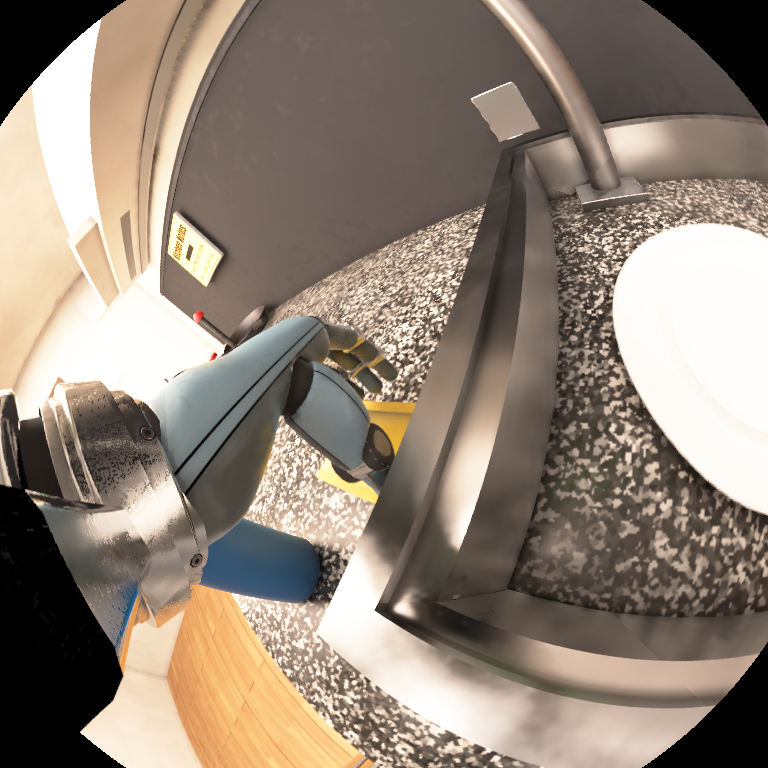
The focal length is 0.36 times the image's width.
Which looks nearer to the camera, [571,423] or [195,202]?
[571,423]

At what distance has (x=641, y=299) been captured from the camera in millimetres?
139

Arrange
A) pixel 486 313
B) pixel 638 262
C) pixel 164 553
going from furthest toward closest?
pixel 638 262
pixel 486 313
pixel 164 553

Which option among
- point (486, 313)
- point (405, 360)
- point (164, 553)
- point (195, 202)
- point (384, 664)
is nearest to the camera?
point (164, 553)

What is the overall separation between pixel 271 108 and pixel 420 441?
2.287 ft

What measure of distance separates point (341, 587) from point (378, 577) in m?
0.02

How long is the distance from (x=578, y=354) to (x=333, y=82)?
0.58 meters

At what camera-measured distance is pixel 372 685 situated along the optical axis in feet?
0.37

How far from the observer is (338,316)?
52.8 centimetres

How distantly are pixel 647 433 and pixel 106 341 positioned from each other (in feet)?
10.12

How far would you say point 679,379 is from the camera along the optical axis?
0.325 feet

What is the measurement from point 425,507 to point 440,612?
1.50 inches

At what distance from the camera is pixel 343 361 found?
232mm

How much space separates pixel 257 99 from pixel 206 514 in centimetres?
73.0

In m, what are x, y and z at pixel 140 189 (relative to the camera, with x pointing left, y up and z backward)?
(1.009, 0.806, -0.629)

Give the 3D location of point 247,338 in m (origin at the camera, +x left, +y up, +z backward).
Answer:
(0.516, 0.172, -0.959)

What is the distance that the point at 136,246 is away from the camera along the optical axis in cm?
99.3

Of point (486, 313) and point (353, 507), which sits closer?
point (486, 313)

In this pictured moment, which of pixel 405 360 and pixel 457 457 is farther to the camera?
pixel 405 360

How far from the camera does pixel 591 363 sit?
0.16 metres

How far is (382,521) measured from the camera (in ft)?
0.31

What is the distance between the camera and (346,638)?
0.229ft

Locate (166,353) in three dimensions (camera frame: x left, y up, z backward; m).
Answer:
(2.044, 0.287, -2.055)
